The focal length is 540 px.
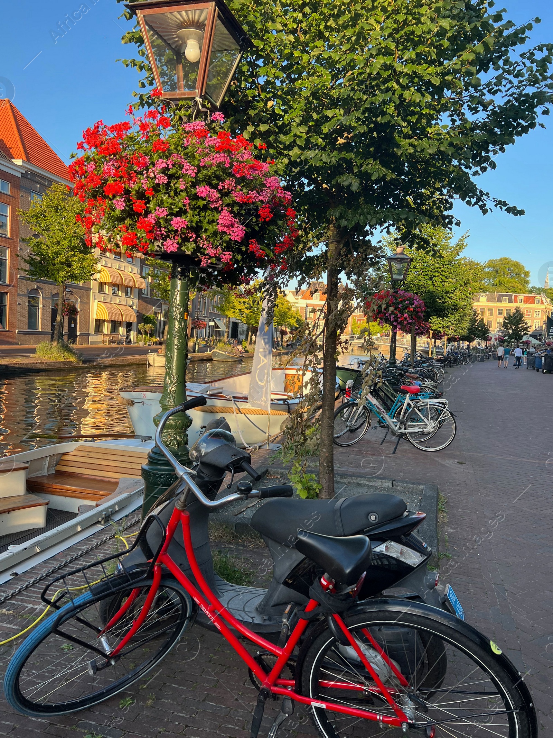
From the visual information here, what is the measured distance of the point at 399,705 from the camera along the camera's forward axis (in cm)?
203

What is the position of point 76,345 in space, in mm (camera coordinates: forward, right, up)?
(36531, -13483, 1582)

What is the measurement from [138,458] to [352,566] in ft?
16.9

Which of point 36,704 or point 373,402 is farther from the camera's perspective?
point 373,402

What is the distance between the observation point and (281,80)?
4543mm

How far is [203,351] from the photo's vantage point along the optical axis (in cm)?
4241

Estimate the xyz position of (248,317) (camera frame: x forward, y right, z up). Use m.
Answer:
(43.06, -2.21, 4.09)

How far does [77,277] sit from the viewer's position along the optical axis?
24016mm

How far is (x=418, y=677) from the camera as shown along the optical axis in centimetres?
217

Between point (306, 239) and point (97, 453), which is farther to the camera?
point (97, 453)

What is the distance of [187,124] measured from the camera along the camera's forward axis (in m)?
3.63

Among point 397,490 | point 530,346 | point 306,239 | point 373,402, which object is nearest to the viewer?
point 306,239

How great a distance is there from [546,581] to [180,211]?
12.2 feet

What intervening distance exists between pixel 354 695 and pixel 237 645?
1.68ft

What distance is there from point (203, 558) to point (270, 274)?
8.76 ft

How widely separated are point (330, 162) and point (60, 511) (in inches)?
188

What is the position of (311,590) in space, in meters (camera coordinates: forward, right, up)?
(2.02, 0.13, -0.82)

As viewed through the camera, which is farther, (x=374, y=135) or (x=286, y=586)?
(x=374, y=135)

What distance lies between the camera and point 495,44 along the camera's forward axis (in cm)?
423

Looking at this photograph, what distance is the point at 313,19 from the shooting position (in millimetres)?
4215

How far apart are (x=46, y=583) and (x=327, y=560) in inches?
100.0

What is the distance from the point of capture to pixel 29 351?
87.0 feet

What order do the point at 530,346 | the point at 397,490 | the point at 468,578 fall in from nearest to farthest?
the point at 468,578 → the point at 397,490 → the point at 530,346
